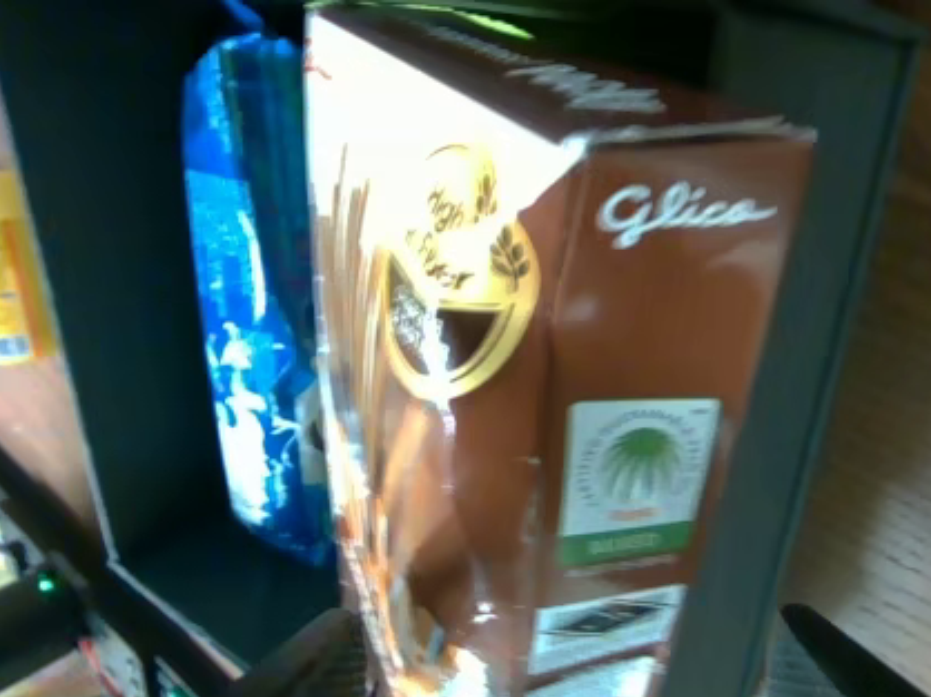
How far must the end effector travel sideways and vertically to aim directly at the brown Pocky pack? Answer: Right 0.0 centimetres, then up 6.1 centimetres.
